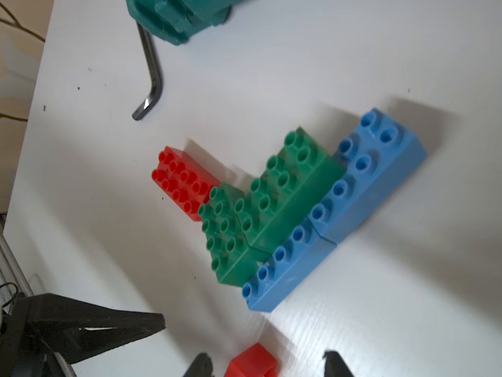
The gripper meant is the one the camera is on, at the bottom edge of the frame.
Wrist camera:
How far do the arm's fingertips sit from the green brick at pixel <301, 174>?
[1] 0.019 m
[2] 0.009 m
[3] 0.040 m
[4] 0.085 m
[4] 0.085 m
